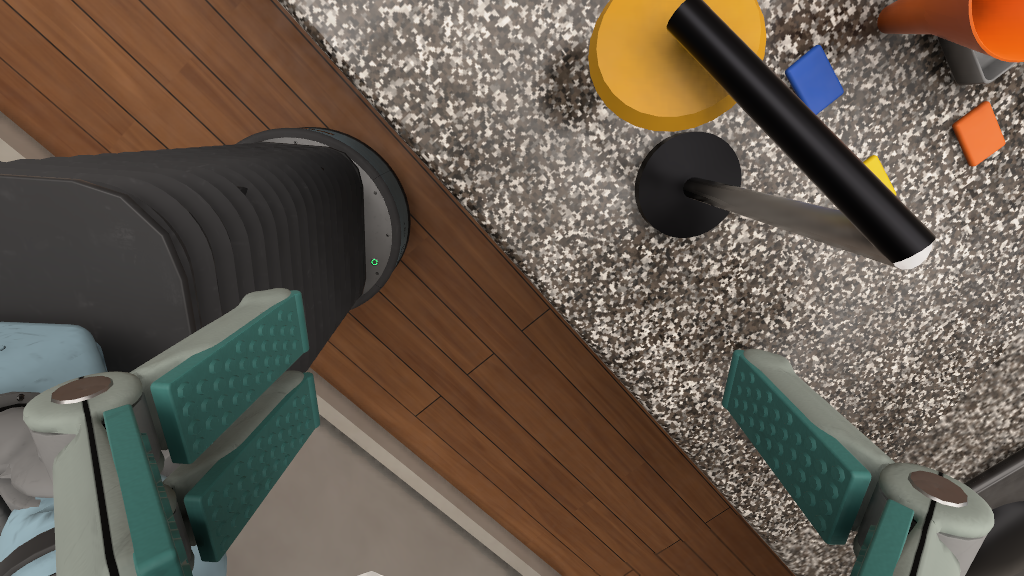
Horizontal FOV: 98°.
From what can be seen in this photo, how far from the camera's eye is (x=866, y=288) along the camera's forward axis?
0.551 meters

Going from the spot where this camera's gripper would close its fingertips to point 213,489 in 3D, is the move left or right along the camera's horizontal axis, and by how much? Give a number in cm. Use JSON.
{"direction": "left", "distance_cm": 6.3}

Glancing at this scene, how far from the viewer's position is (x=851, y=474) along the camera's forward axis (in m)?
0.082

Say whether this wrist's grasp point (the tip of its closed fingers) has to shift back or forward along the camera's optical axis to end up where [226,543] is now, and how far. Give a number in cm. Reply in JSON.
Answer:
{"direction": "back", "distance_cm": 3.5}

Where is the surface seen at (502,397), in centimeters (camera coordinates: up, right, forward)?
(-40.8, -3.5, 166.9)

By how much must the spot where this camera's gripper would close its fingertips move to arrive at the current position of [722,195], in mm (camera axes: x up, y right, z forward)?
(105, 185, 266)

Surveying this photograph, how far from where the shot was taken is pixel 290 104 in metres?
1.288

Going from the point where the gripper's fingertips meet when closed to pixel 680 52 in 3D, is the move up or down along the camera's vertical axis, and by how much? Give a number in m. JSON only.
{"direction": "up", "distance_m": 0.171}

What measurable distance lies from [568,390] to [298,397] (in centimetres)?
161.8

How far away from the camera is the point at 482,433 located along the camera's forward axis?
1717 millimetres

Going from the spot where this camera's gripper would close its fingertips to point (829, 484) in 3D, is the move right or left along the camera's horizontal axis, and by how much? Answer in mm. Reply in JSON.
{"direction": "right", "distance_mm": 60}

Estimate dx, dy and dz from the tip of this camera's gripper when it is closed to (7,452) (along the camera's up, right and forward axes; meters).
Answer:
(-0.075, -0.304, 0.138)

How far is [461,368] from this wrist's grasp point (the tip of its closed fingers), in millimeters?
1520

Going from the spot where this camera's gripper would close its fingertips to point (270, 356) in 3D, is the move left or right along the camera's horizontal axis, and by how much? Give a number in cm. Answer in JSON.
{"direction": "left", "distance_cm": 6.1}

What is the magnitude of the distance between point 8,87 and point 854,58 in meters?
1.918

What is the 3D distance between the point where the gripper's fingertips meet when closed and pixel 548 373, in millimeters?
1551

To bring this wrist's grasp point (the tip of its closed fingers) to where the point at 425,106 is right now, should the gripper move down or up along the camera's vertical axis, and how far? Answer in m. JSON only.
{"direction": "up", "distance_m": 0.204}

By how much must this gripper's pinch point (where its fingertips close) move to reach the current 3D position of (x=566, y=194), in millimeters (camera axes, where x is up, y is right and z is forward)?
(125, 57, 356)

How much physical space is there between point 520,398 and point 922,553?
1.653 m

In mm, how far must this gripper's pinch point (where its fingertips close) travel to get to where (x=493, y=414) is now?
1627
